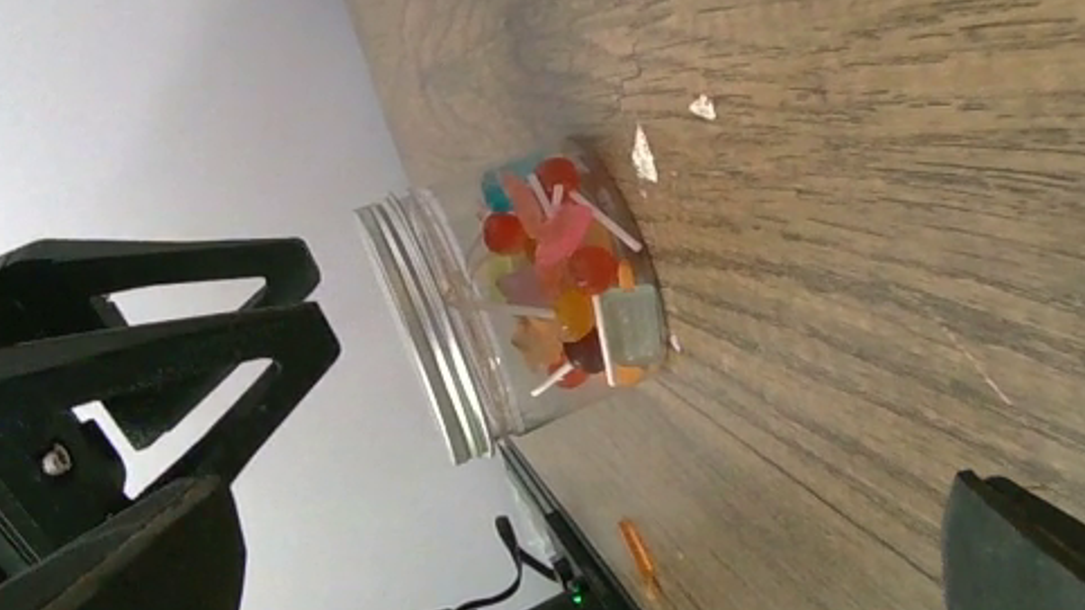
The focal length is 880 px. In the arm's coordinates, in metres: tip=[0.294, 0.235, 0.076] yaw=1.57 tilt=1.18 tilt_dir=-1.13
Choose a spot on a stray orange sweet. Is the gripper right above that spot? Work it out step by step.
Stray orange sweet: pixel (635, 550)
Going straight down, the gripper lands at: (1051, 320)
Error right in the image ≈ -0.093 m
Error up in the image ≈ -0.304 m
Image right, in the arm's axes = (cos(yaw), sin(yaw)) = (cos(1.57), sin(1.57)) = (0.001, 1.000)
Image up, in the arm's axes = (-sin(yaw), cos(yaw)) = (-1.000, 0.001)
Move = error right · image right + error up · image up = -0.093 · (0.001, 1.000) + (-0.304) · (-1.000, 0.001) = (0.304, -0.093) m
New position = tip + move = (0.294, 0.235) + (0.304, -0.093) = (0.598, 0.142) m
Distance to move = √(0.304² + (-0.093)²) = 0.318 m
Lined up (within 0.02 m)? 0.318 ≥ 0.02, so no
